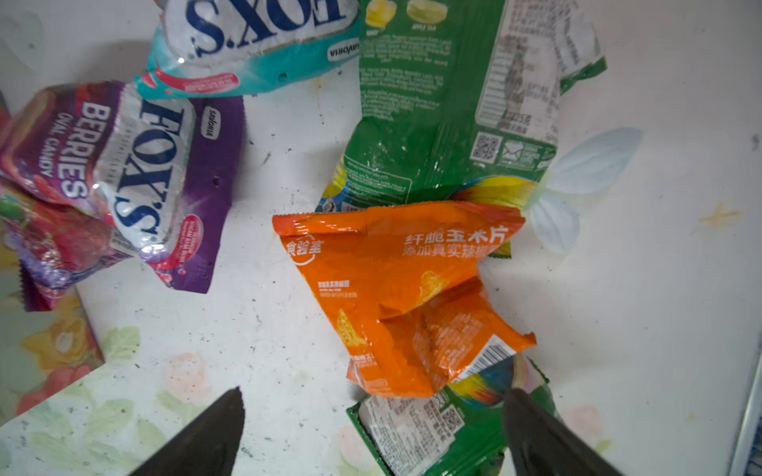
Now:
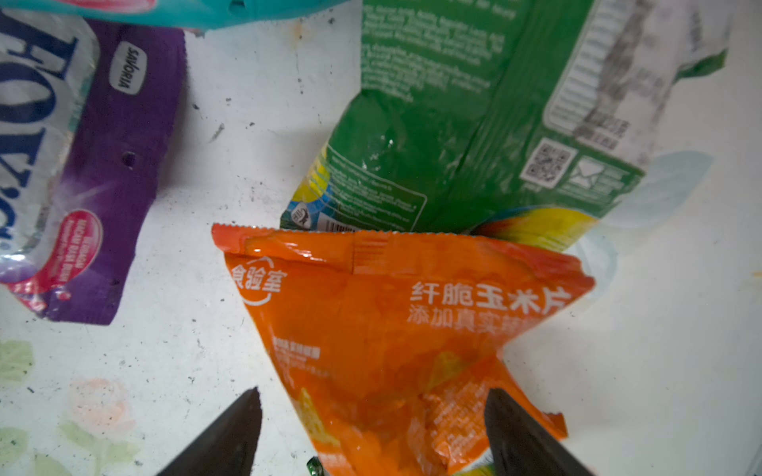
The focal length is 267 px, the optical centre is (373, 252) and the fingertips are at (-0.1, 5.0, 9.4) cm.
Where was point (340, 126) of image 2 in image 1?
[351, 141]
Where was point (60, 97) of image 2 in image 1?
[178, 146]
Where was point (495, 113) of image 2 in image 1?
[445, 120]
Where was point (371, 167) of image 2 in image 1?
[373, 165]
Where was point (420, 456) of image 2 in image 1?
[425, 361]
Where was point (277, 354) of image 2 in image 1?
[321, 293]
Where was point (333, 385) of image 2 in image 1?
[359, 301]
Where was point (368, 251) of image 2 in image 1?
[375, 220]
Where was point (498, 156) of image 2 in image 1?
[452, 147]
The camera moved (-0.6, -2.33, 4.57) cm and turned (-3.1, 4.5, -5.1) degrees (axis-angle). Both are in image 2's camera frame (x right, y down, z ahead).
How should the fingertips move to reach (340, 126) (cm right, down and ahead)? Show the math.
Match in image 1: (351, 141)
Lens distortion: small
With the camera's turn undone = (351, 141) rotated by (3.1, -4.5, 5.1) degrees = (340, 120)
Shift in y = 120 − 126 = -6 px, too small to triangulate
Estimated depth ≈ 9.1 cm
Right of the camera ≈ -1.1 cm
Down from the camera ≈ -4.0 cm
From the fingertips = (right, down, depth) − fingertips = (-1.1, -4.0, 9.1) − (-0.1, 5.0, 9.4) = (-1.0, -9.0, -0.3) cm
Between the fingers? no
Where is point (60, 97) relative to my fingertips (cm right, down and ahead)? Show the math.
Match in image 1: (178, 146)
Lens distortion: small
With the camera's turn undone = (178, 146) rotated by (3.1, -4.5, 5.1) degrees = (150, 102)
Shift in x = 150 − 60 = 90 px
Pixels from centre = 150 − 373 = -223 px
Depth = (focal length × move right − pixels from centre × move ahead) ÷ shift = (267 × (-0.6) − (-223) × 4.57) ÷ 90 = (-160.2 − (-1019.11)) ÷ 90 = 858.91 ÷ 90 = 9.5 cm
Right of the camera ≈ -11.1 cm
Down from the camera ≈ -5.2 cm
From the fingertips = (right, down, depth) − fingertips = (-11.1, -5.2, 9.5) − (-0.1, 5.0, 9.4) = (-11.0, -10.2, 0.1) cm
Between the fingers? no
